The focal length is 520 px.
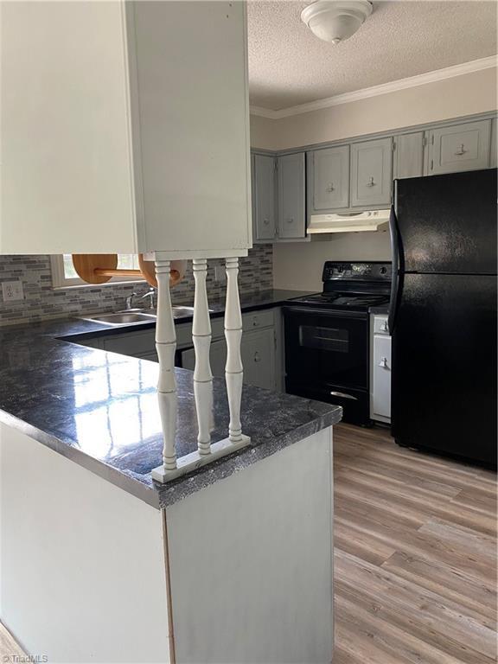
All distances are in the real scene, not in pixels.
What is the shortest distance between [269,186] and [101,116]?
3411 mm

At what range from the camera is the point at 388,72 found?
10.8 feet

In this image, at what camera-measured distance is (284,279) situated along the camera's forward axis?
4652 millimetres

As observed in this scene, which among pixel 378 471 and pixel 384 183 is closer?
pixel 378 471

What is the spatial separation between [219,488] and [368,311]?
250cm

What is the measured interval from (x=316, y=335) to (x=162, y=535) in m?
2.81

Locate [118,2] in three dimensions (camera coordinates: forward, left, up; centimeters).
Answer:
(84, 21, 53)

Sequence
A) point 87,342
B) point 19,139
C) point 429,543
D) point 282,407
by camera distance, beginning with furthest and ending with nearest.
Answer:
1. point 87,342
2. point 429,543
3. point 282,407
4. point 19,139

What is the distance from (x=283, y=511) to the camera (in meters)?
1.33

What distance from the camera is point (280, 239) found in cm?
427

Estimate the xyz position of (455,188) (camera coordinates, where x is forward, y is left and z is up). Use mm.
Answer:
(2820, -1121, 778)

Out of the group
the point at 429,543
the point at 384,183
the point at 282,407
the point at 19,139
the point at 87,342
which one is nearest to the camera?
the point at 19,139

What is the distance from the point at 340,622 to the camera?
1.83 metres

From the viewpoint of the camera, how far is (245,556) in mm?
1237

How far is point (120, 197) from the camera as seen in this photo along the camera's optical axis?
0.91 m

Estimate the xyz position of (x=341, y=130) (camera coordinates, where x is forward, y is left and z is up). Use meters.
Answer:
(3.85, -0.69, 1.49)

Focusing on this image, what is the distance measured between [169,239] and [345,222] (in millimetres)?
3005

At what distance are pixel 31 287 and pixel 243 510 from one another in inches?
94.2

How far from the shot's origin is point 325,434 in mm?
1407

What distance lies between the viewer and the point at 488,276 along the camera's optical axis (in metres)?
2.76

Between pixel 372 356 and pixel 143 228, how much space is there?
2.78m

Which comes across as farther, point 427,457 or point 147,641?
point 427,457
